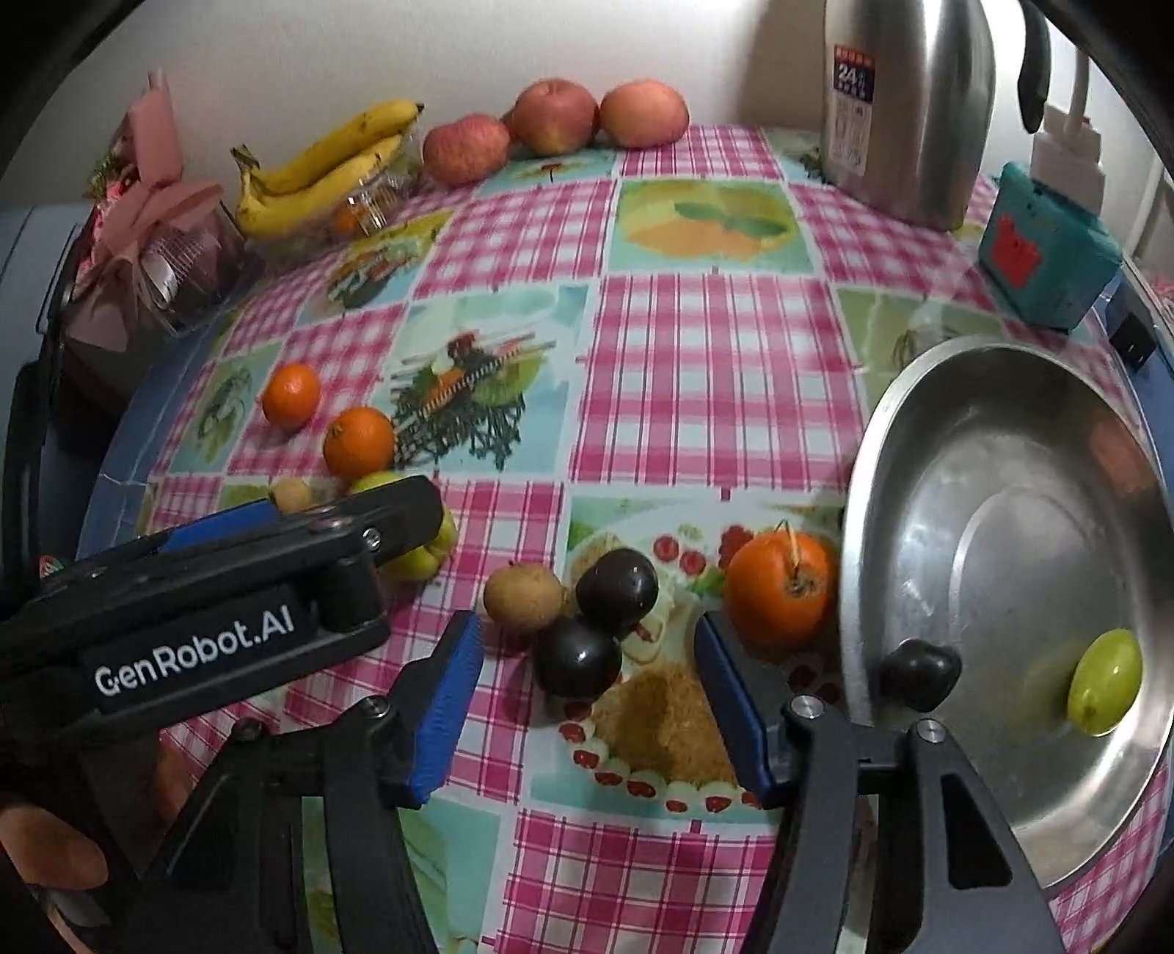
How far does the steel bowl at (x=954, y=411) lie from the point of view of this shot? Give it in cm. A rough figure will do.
~14 centimetres
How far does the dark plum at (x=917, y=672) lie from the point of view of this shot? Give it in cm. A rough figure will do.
~11 centimetres
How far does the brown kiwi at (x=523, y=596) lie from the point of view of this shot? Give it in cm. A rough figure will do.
~14 centimetres
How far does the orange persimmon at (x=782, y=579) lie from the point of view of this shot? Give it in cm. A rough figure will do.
~12 centimetres
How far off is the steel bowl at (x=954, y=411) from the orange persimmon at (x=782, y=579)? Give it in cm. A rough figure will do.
~12 centimetres
